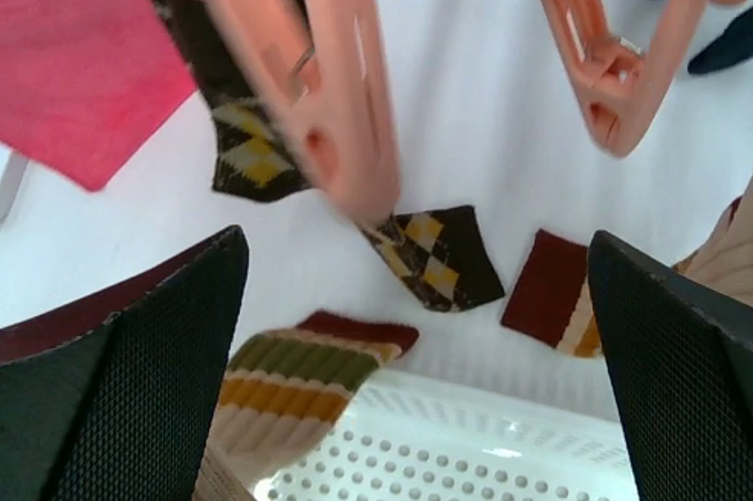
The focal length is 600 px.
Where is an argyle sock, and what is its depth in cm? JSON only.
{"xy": [433, 251], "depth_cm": 40.5}
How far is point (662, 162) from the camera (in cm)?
41.9
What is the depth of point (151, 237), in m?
0.434
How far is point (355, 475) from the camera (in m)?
0.357
